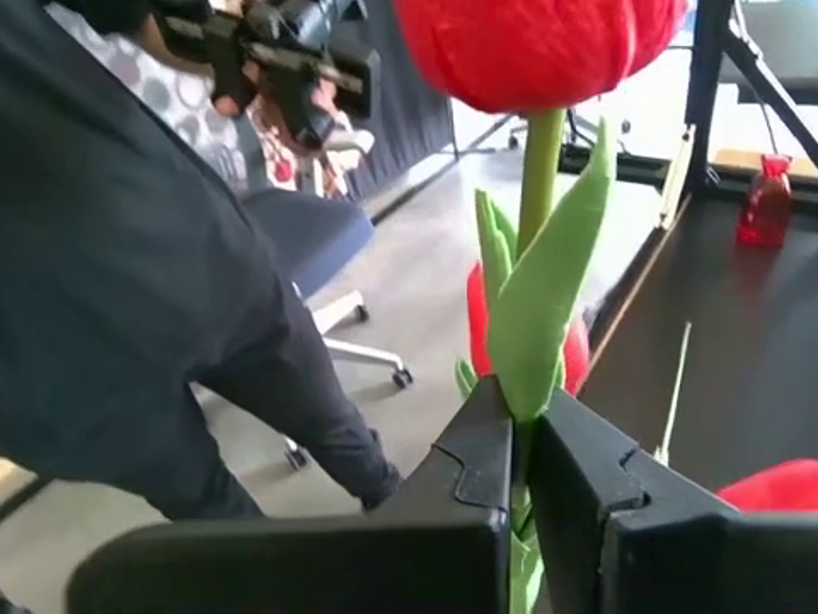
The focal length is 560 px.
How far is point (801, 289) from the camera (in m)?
0.66
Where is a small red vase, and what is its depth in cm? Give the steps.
Position in the image: (767, 210)
Endpoints: (757, 247), (780, 156)
Size in pixels = √((780 − 757)² + (247 − 156)²) = 94 px
True size ≈ 11.7 cm
Distance = focal length × true size / size in pixels = 560 × 11.7 / 94 = 69.7 cm
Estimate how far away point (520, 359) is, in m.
0.10
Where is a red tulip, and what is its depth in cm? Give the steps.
Position in the image: (518, 53)
Endpoints: (413, 56), (656, 56)
Size in pixels = 656 − 413 = 243 px
True size ≈ 3.6 cm
Distance = focal length × true size / size in pixels = 560 × 3.6 / 243 = 8.3 cm
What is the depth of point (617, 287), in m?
0.69
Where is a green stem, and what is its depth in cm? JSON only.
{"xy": [544, 120], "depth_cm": 8.6}
